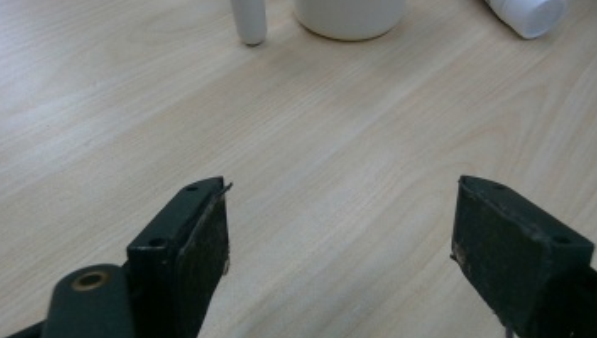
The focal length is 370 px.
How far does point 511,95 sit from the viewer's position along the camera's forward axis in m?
0.191

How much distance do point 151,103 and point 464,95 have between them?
0.163 m

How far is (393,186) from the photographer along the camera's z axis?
156mm

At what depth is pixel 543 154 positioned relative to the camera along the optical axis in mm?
166

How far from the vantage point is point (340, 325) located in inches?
4.76

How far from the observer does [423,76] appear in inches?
7.89

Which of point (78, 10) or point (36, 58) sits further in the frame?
point (78, 10)

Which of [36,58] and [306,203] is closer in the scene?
[306,203]

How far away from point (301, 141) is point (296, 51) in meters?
0.071

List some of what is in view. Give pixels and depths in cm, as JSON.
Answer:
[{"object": "cup", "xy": [352, 0], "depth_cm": 19.5}]

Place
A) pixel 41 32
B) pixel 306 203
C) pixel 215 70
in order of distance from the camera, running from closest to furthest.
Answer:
pixel 306 203 → pixel 215 70 → pixel 41 32

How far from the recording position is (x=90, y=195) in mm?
155

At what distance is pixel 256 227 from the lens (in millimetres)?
145

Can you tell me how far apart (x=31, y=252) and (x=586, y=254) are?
169 mm

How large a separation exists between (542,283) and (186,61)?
0.199m

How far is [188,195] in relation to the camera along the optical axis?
87 mm

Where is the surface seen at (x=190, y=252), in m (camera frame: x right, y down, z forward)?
(-0.021, 0.016, 0.072)

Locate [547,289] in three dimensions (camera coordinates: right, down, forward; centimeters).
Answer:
(4.5, 2.2, 6.4)
